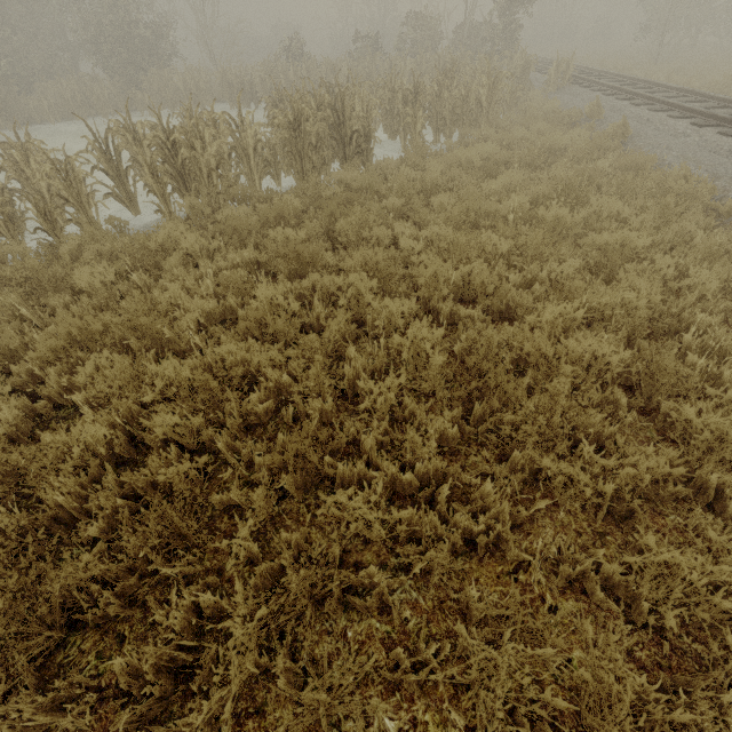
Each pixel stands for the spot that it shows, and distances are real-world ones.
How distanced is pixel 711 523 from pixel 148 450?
4.82 metres

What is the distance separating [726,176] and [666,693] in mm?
8685

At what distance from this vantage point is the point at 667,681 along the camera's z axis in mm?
2158

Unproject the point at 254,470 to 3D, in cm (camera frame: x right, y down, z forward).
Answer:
(-102, 95, 334)

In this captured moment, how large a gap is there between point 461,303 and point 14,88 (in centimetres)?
2654

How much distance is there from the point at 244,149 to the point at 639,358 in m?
8.60

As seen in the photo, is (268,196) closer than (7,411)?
No

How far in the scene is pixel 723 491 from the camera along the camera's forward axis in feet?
9.19

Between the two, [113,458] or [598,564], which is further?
[113,458]

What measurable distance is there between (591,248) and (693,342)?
6.73 feet

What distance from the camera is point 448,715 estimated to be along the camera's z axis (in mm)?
2021

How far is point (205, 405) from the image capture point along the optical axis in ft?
11.0

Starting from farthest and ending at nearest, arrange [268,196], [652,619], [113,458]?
[268,196]
[113,458]
[652,619]

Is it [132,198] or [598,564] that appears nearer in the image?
[598,564]

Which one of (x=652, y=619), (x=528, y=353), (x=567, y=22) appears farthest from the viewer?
(x=567, y=22)

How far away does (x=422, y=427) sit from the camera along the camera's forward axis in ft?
11.1

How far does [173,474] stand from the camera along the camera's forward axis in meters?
2.75

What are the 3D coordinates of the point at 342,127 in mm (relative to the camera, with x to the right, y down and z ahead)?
(-564, -5737, 8805)

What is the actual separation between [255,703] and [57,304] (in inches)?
217

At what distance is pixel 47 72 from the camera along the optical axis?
21203mm

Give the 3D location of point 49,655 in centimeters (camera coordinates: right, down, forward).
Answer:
(-208, 190, 240)

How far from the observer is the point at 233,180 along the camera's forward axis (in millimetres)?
8672
